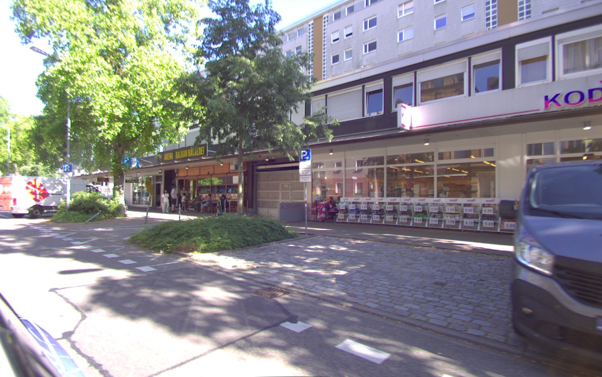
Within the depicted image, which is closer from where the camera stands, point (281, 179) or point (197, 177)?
point (281, 179)

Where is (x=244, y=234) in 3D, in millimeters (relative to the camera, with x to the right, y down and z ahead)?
(-1461, 1266, 8736)

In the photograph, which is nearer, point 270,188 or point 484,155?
point 484,155

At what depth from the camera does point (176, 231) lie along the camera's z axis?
28.1 ft

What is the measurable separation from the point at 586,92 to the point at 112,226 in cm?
1768

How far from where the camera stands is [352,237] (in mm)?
10106

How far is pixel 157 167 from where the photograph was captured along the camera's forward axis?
24652 millimetres

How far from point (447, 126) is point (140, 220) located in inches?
620

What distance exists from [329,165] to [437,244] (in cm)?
1036

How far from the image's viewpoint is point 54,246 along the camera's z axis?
9200mm

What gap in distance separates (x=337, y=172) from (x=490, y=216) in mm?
9408

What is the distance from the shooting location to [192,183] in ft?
82.0

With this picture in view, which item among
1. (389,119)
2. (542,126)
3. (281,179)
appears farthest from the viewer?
(281,179)

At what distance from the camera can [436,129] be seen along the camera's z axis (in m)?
10.7

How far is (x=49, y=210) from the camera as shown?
66.3 feet

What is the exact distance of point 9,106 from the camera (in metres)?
41.2

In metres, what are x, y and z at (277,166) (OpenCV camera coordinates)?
(-1.15, -1.21, 19.10)

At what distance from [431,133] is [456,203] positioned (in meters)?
3.14

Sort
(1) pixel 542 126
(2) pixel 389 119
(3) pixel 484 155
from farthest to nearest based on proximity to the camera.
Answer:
1. (2) pixel 389 119
2. (3) pixel 484 155
3. (1) pixel 542 126

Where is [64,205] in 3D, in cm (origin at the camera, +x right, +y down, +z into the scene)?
(-1458, 113, 1969)

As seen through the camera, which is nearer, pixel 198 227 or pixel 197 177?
pixel 198 227

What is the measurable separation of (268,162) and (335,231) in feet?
28.7

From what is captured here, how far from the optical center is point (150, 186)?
27.6 metres
